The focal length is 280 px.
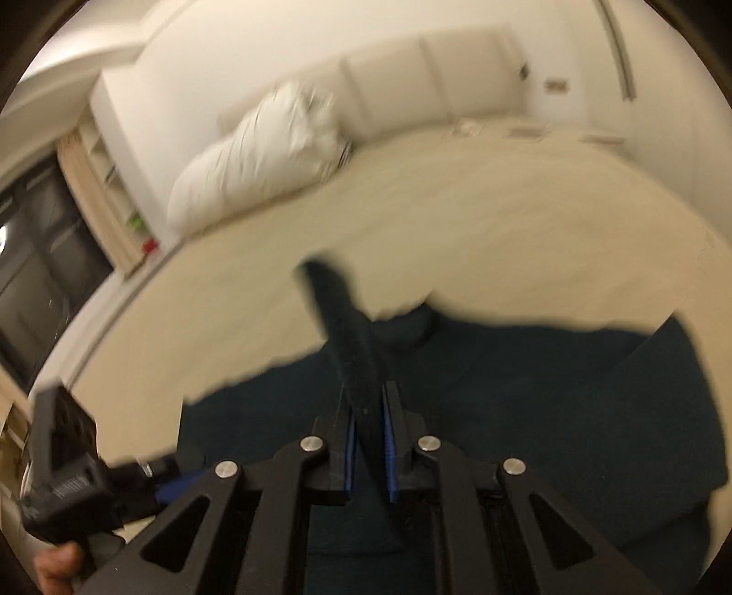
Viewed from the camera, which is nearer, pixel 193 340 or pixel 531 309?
pixel 531 309

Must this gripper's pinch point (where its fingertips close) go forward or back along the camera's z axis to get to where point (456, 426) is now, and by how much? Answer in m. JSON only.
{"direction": "forward", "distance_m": 0.053}

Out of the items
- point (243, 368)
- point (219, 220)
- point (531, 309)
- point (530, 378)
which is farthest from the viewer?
point (219, 220)

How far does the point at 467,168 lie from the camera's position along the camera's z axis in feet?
1.95

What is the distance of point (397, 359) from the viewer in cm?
24.5

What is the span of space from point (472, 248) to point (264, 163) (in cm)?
85.1

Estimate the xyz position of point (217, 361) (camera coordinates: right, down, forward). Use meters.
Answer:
(-0.221, 0.065, 0.370)

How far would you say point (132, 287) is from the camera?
4.572 ft

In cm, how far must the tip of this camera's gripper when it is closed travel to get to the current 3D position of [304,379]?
15.4

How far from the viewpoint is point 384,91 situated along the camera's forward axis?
1.15 metres

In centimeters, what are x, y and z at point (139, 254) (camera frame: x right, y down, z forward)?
(-207.9, -57.7, 189.1)

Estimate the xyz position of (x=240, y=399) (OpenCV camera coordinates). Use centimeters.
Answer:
(-13.9, 9.0, 27.8)

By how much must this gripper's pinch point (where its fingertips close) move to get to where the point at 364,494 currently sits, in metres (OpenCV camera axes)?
(-0.003, 0.087, 0.039)

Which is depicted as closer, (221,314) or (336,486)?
(336,486)

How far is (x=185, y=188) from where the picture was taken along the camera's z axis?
3.195 feet

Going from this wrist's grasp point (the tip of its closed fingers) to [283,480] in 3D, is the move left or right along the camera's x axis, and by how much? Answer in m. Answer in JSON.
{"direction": "left", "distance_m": 0.023}

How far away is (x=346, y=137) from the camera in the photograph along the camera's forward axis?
135.0cm

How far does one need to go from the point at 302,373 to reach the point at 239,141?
1.02 meters

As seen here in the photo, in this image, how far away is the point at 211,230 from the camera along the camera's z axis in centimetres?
108.4

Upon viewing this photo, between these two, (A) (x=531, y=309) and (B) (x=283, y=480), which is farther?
(A) (x=531, y=309)

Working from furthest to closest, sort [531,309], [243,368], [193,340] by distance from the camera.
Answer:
1. [193,340]
2. [243,368]
3. [531,309]

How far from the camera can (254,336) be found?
38.4cm

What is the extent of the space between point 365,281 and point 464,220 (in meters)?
0.19

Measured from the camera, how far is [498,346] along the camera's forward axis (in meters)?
0.22

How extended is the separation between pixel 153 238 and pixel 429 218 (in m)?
2.55

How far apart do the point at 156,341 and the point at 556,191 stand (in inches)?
34.60

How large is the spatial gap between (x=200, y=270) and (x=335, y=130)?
90.4 centimetres
